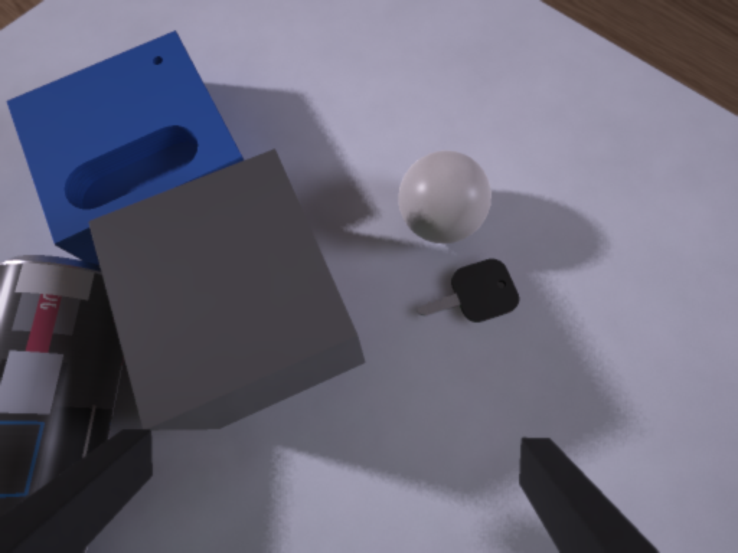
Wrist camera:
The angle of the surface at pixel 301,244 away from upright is 90 deg.
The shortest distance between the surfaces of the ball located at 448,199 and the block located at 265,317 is 4.3 centimeters.
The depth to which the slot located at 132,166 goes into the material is 1.3 centimeters.
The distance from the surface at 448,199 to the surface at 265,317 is 9.2 centimeters.
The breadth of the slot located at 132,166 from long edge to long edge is 2.5 centimeters.
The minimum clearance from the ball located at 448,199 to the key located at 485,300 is 1.3 centimeters.
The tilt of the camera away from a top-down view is 19 deg.
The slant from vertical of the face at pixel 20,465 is 54 deg.
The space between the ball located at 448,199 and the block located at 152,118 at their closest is 7.2 centimeters.
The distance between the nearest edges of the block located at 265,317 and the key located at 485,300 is 3.2 centimeters.
